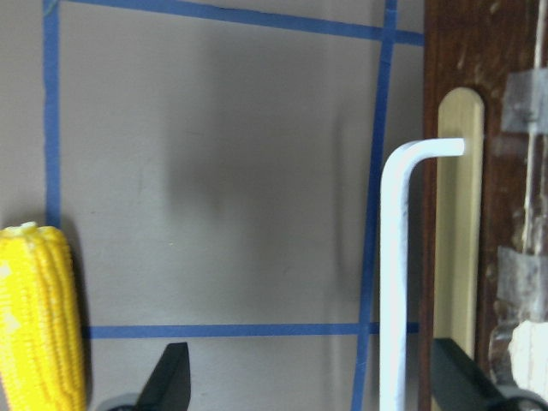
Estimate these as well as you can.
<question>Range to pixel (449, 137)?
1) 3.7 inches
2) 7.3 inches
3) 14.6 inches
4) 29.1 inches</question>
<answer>2</answer>
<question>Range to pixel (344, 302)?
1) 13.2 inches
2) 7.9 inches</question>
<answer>1</answer>
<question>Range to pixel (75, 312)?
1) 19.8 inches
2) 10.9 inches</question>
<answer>2</answer>
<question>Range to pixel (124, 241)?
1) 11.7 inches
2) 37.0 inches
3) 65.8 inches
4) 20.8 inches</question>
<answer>1</answer>
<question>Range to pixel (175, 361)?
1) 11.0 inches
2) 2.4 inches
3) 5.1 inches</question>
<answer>3</answer>
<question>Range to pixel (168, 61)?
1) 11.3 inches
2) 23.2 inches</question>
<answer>1</answer>
